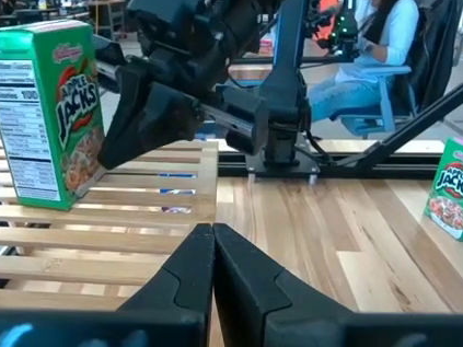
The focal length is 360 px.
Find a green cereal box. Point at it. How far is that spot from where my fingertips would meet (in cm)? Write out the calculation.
Where the fingertips would meet: at (215, 241), depth ≈ 11.0 cm
Green cereal box: at (38, 55), depth ≈ 21.3 cm
Forward = object depth - fingertip depth = 21.3 - 11.0 = 10.3 cm
Right of the fingertips ≈ -9.7 cm
Down from the fingertips ≈ -9.4 cm
Straight-line distance = √(forward² + right² + down²) = √(10.3² + (-9.7)² + (-9.4)²) = 17.0 cm
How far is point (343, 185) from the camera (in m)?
0.61
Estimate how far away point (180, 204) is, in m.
0.27
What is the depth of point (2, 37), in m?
0.21
